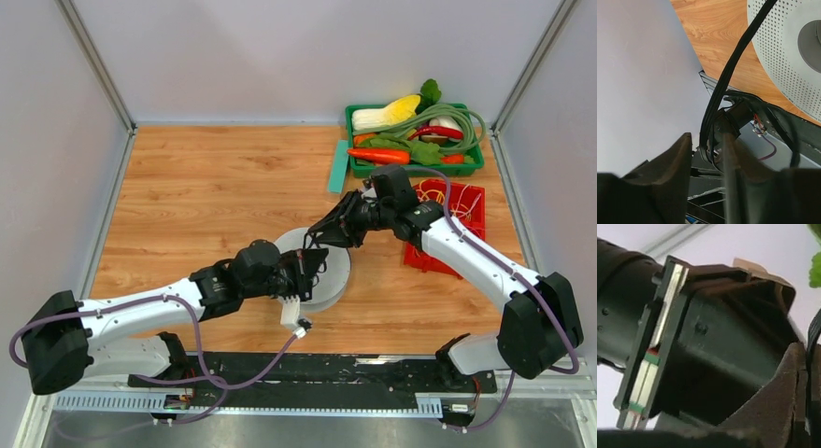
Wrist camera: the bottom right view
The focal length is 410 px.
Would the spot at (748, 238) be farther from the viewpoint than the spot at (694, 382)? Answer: yes
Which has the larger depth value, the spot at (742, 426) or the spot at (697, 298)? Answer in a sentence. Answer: The spot at (697, 298) is more distant.
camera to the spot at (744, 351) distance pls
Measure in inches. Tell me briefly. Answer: Depth: 6.4 inches.
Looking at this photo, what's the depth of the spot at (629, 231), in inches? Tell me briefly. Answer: Somewhere near 34.3 inches.
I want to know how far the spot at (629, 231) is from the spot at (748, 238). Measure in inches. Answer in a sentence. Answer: They're about 9.3 inches apart.
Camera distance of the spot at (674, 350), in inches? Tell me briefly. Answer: Roughly 6.8 inches from the viewpoint.
